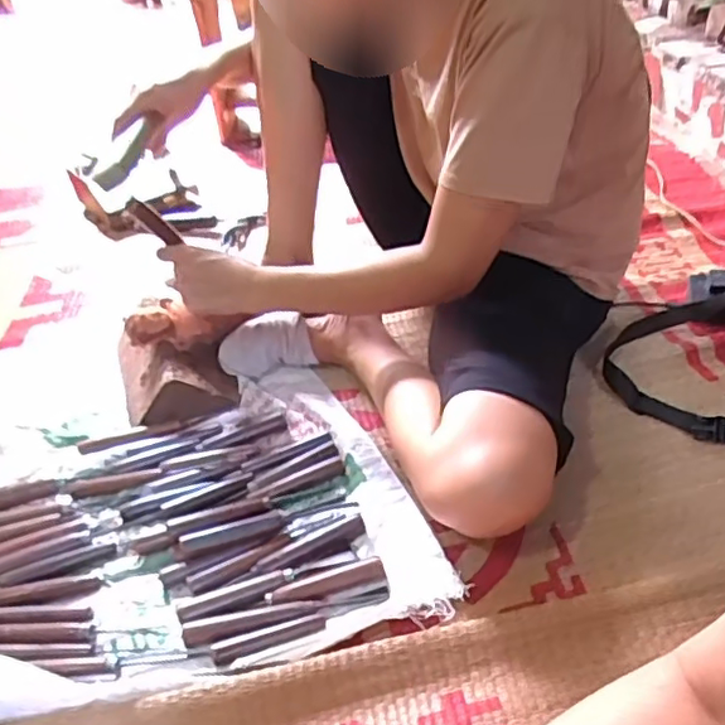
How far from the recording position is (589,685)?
543 millimetres

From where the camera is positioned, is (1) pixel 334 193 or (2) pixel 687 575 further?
(1) pixel 334 193

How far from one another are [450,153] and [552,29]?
0.484ft

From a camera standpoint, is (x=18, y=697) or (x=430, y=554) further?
(x=430, y=554)

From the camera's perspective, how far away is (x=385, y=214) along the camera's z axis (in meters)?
0.953

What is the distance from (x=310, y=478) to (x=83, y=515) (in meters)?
0.240

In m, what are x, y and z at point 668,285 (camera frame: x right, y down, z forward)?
(0.446, -0.111, 1.003)

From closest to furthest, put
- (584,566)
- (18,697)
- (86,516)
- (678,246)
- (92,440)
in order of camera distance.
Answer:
(18,697), (584,566), (86,516), (92,440), (678,246)

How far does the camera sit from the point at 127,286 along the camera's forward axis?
3.756 feet

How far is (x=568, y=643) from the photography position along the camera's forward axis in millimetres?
577

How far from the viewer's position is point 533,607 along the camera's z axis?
0.606 metres

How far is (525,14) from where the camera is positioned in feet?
2.110

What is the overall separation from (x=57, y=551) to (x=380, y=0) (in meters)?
0.694

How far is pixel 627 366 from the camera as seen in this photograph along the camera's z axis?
870 millimetres

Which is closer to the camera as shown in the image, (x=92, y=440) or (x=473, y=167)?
(x=473, y=167)

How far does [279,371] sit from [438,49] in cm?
44.6

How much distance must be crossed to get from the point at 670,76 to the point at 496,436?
114.5 centimetres

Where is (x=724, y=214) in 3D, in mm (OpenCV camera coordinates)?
(583, -236, 1114)

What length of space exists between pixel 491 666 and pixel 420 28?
726 mm

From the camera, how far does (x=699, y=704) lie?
0.312m

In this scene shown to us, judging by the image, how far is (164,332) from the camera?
2.908ft

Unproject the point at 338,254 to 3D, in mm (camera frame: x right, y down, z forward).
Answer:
(-36, -180, 1244)

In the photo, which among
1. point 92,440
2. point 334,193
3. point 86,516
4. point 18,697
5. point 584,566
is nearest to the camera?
point 18,697
